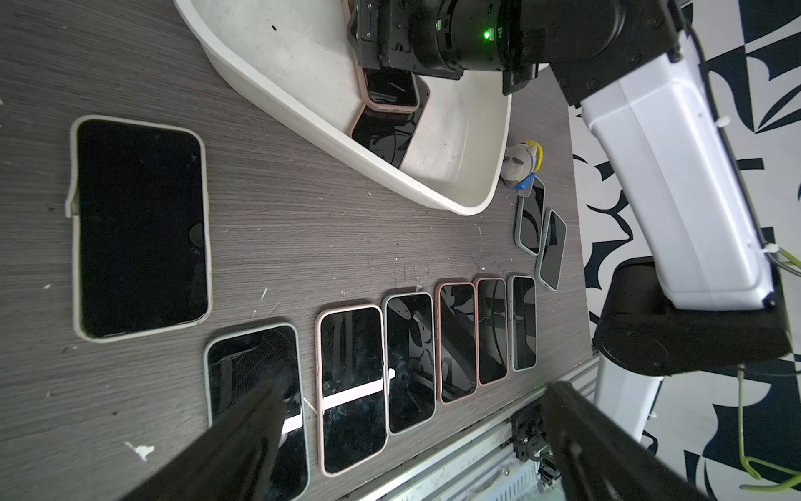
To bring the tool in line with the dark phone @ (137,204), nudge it left.
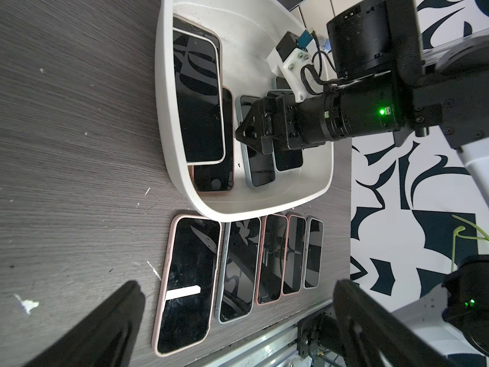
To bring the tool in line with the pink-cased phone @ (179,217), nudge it left.
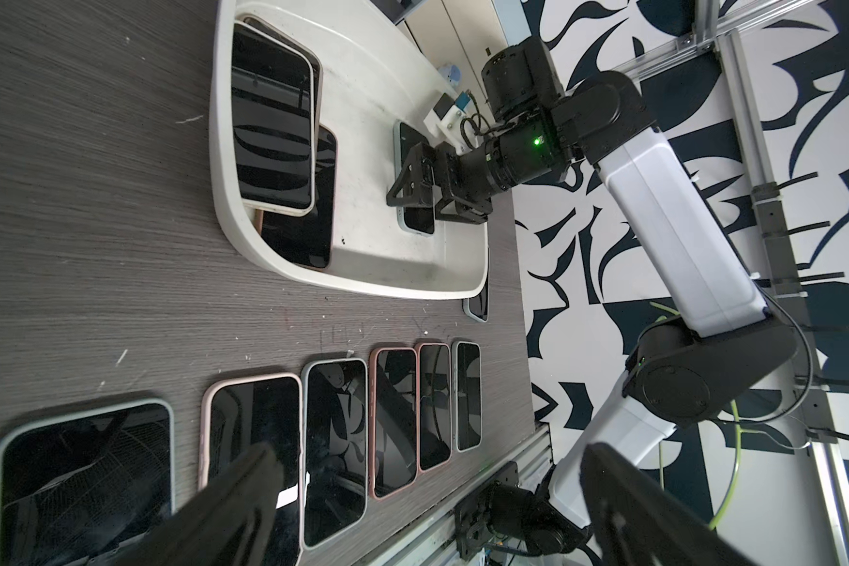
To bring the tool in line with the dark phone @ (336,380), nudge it left.
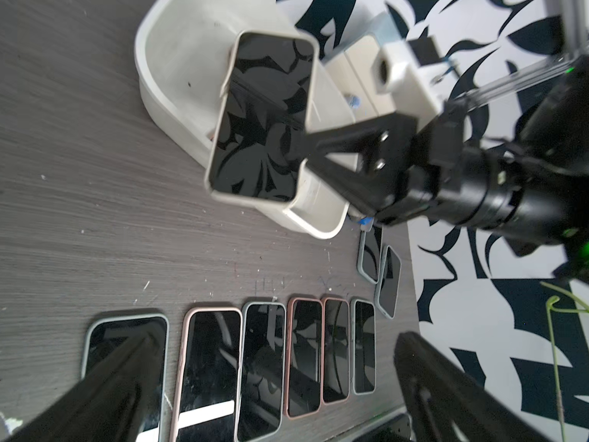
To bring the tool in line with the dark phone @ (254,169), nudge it left.
